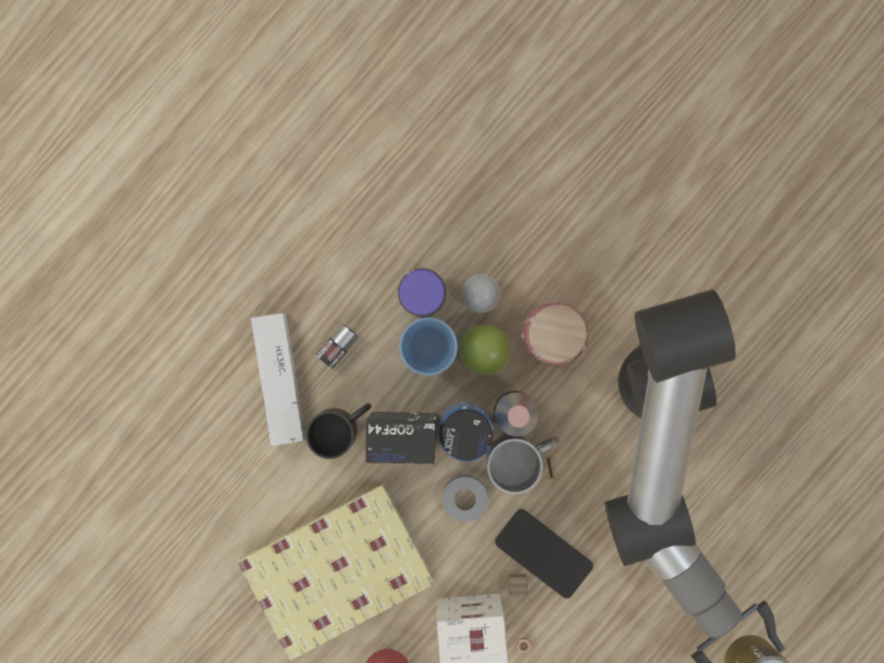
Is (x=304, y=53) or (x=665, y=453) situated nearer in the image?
(x=665, y=453)

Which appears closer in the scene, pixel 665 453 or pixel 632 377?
pixel 665 453

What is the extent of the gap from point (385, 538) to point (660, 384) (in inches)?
20.62

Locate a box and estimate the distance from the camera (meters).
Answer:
[278,379], 2.074 meters

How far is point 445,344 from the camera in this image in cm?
210.9

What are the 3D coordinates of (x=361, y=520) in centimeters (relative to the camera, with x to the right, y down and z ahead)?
(-11.8, 27.7, 208.0)

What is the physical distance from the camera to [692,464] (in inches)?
83.21

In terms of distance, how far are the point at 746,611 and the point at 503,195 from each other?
0.690 m

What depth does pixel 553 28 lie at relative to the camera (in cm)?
211.2

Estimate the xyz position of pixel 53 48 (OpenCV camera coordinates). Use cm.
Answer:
(-57.6, -42.0, 211.2)

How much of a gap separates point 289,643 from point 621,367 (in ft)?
2.079

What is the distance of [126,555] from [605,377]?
76.0 cm

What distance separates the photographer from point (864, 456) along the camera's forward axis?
2113 millimetres

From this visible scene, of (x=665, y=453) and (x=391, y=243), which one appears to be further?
(x=391, y=243)

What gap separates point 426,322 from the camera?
6.709 feet

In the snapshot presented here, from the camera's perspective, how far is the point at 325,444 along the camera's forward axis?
2.109 metres

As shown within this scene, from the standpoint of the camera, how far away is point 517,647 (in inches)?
82.83

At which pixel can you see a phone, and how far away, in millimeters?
(544, 553), 2105 millimeters

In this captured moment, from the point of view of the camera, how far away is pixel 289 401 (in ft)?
6.805
